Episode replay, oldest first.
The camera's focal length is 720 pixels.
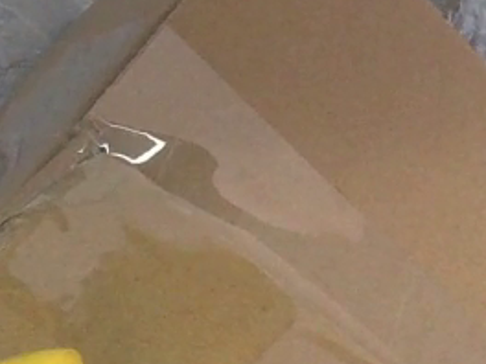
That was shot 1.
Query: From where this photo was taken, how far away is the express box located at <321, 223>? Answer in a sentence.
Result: Its depth is about 12.7 centimetres.
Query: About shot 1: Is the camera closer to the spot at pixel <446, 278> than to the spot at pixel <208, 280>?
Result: no
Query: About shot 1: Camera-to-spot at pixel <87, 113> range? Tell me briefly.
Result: Approximately 11.1 centimetres.
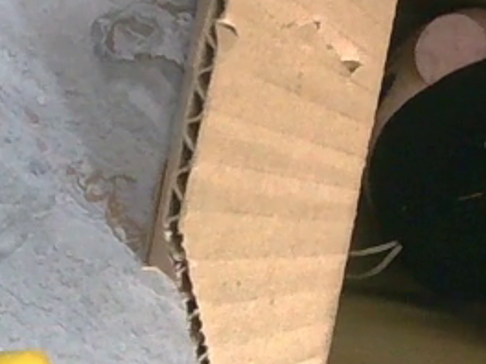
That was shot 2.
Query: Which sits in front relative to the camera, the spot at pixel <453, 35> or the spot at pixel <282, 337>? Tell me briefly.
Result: Should be the spot at pixel <282, 337>.
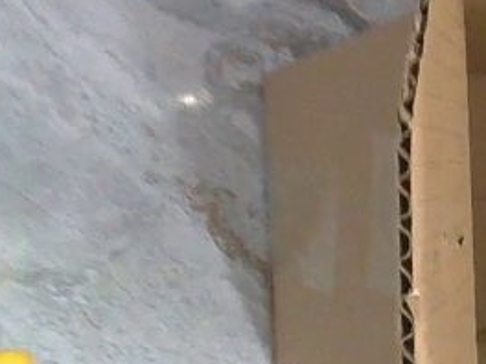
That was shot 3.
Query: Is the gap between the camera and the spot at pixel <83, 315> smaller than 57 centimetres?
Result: yes
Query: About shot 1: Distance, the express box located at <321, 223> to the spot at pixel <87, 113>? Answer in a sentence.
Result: The distance is about 4.4 centimetres.
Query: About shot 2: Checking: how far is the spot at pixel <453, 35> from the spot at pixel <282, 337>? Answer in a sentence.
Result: They're about 17.5 centimetres apart.
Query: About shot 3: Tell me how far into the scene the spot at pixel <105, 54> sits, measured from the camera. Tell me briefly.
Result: Close to 31.7 centimetres.
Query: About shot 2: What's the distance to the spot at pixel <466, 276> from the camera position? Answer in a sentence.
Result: The depth is 27.3 centimetres.
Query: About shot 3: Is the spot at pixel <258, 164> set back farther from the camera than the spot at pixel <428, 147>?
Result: yes
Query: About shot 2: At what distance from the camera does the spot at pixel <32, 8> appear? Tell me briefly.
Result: 28.3 centimetres.
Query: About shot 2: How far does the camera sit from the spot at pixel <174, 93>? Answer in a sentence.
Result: The spot at pixel <174, 93> sits about 30.4 centimetres away.
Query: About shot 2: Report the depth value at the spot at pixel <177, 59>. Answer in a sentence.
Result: The spot at pixel <177, 59> sits about 30.4 centimetres away.
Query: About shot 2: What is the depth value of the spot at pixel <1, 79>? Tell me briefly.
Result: Roughly 28.1 centimetres from the viewpoint.
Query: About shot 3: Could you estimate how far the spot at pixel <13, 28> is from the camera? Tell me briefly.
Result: Looks like 30.6 centimetres.
